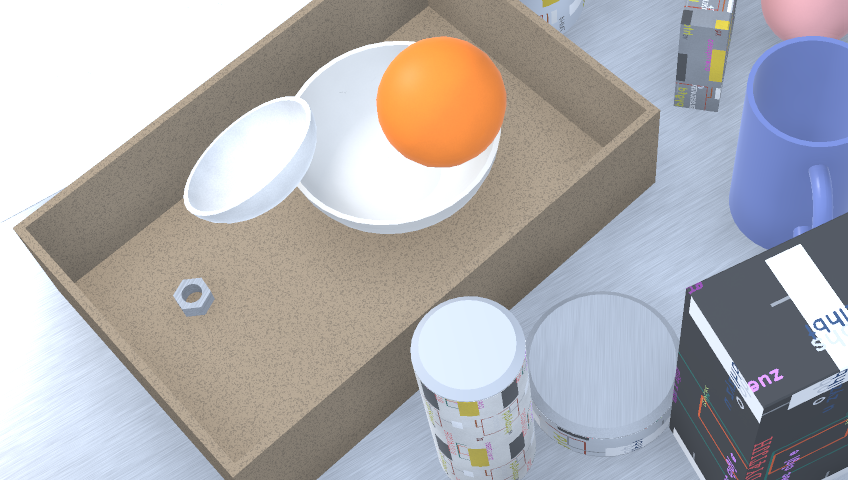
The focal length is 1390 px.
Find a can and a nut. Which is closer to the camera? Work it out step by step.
Can: pixel (602, 373), depth ≈ 72.5 cm
Nut: pixel (189, 289), depth ≈ 80.7 cm
Depths: 72.5 < 80.7
Closer: can
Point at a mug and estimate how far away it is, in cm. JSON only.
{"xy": [781, 162], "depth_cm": 71.1}
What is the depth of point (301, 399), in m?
0.771
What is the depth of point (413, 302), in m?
0.793
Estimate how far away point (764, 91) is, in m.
0.749
